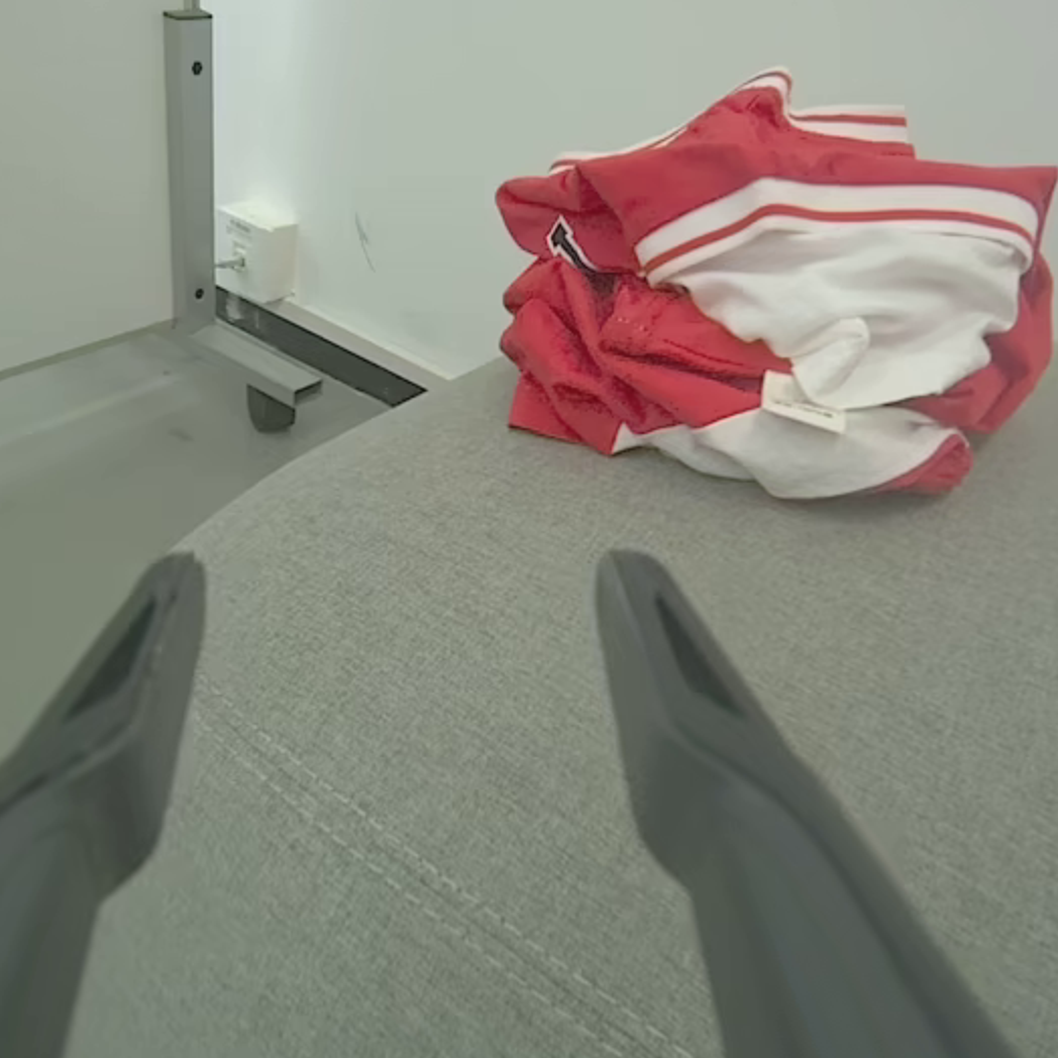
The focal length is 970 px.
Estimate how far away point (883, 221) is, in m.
0.31
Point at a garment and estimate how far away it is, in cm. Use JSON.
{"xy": [792, 295], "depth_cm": 30.4}
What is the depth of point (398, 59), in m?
0.89
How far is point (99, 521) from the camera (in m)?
0.81
